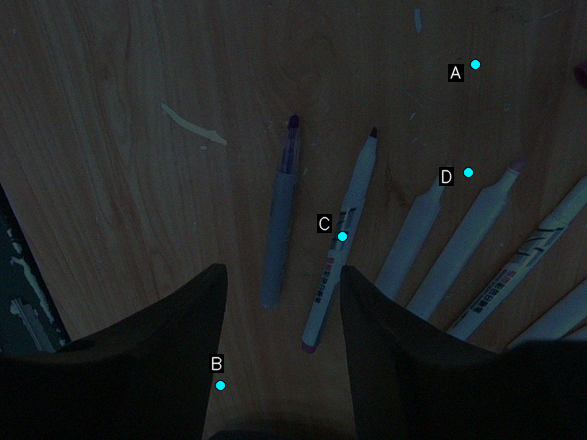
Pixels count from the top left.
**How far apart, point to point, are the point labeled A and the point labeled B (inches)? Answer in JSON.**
{"value_in": 9.2}

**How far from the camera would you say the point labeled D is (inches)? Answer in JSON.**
{"value_in": 7.2}

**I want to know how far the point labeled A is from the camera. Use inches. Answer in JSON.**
{"value_in": 6.4}

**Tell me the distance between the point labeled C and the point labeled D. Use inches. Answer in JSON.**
{"value_in": 2.6}

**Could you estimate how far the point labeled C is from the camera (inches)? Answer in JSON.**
{"value_in": 7.5}

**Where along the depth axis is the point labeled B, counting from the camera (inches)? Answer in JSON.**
{"value_in": 10.1}

